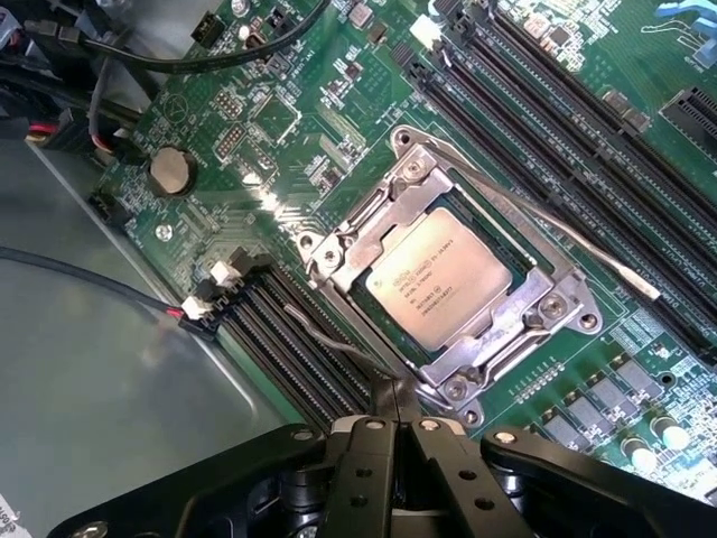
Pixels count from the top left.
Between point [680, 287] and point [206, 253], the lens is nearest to point [680, 287].
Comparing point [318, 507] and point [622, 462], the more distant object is point [622, 462].
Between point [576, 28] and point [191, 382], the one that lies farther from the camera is point [191, 382].
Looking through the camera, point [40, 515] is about 10 centimetres away.
